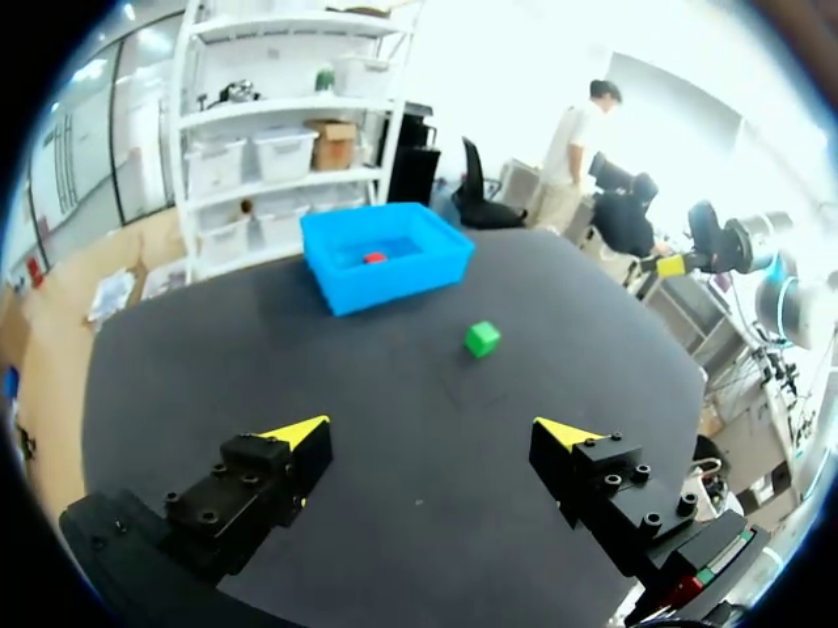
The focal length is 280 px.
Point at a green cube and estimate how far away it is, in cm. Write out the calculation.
Position in the image: (481, 339)
Edge pixels: (470, 350), (493, 327)
Span in the image = √((493 − 470)² + (350 − 327)²) = 33 px
Physical span ≈ 4.2 cm
Depth = focal length × physical span / span in the image = 280 × 4.2 / 33 = 35.6 cm
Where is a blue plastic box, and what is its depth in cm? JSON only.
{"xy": [400, 278], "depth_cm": 36.7}
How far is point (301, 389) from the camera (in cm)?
25.8
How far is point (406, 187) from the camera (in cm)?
165.3
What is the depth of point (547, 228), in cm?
161.5
